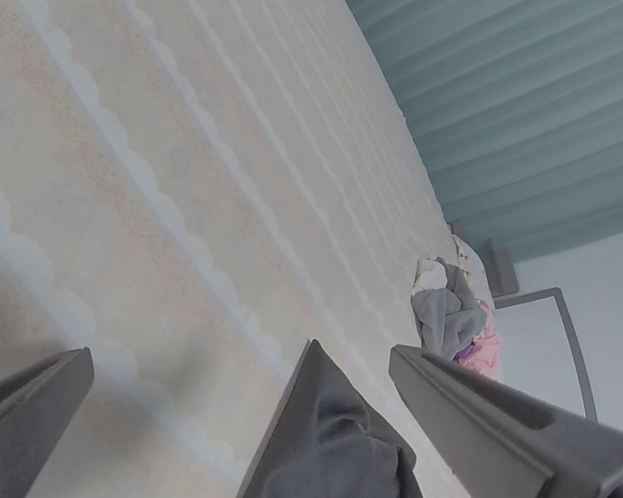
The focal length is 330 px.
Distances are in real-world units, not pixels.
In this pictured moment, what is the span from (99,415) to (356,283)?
0.985 ft

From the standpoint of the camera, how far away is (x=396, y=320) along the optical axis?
0.48m

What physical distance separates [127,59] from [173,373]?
0.18 m

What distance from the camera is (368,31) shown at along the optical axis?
50.65 inches

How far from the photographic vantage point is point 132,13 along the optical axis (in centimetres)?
16.2

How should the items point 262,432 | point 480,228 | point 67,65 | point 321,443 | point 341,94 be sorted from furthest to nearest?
point 480,228 > point 341,94 > point 321,443 > point 262,432 > point 67,65

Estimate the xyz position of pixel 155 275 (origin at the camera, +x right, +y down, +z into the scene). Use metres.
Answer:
(-0.079, 0.015, 0.156)

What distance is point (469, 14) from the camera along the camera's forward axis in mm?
1152

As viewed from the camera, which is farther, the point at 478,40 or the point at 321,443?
the point at 478,40

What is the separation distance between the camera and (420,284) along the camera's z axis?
0.61 metres

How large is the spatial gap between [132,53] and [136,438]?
0.22m

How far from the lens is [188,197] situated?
185 millimetres

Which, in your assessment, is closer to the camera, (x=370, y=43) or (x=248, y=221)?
(x=248, y=221)

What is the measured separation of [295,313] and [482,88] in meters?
1.55

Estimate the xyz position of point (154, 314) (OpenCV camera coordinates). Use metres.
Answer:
(-0.077, 0.035, 0.152)

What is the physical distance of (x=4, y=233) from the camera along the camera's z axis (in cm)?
9.3

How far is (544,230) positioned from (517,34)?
103.1cm

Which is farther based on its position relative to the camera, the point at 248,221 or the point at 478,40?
the point at 478,40

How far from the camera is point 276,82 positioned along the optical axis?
0.32 metres

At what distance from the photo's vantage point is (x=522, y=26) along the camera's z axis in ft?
3.67

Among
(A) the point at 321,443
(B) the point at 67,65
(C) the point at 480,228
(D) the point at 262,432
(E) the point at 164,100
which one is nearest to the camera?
(B) the point at 67,65

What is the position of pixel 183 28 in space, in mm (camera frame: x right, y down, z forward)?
(-95, -172, 206)

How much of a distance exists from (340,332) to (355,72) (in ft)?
2.01
